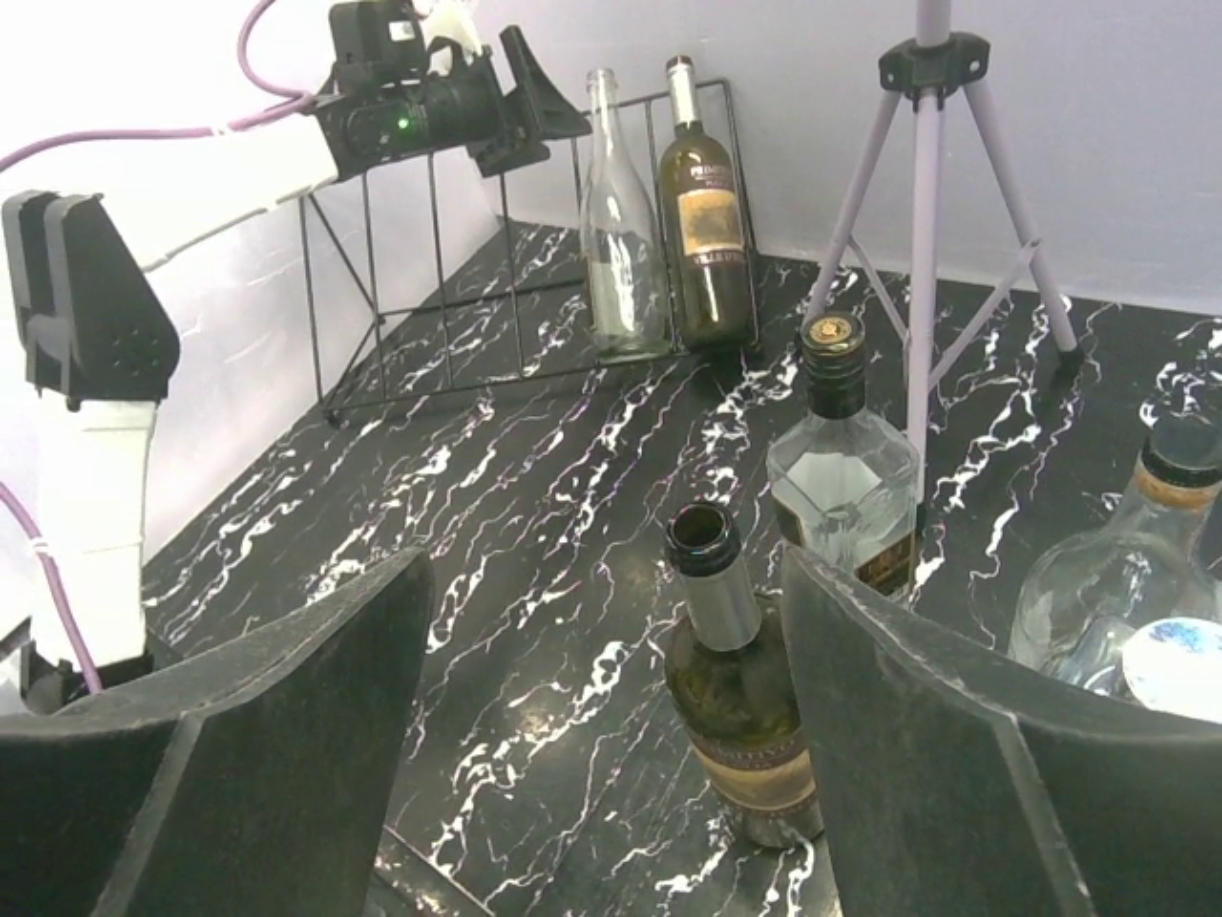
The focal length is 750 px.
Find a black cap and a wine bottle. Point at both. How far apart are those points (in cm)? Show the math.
Black cap: pixel (1180, 453), depth ≈ 28.4 cm
Wine bottle: pixel (697, 190), depth ≈ 71.9 cm
Difference across the image ≈ 29.4 cm
Depth difference = 71.9 - 28.4 = 43.5 cm
Total distance = sqrt(difference across the image^2 + depth difference^2) = sqrt(29.4^2 + 43.5^2) = 52.5 cm
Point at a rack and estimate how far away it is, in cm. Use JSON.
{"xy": [434, 367], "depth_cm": 90.2}
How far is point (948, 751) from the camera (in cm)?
7.7
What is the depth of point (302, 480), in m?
0.825
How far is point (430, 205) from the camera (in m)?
1.039
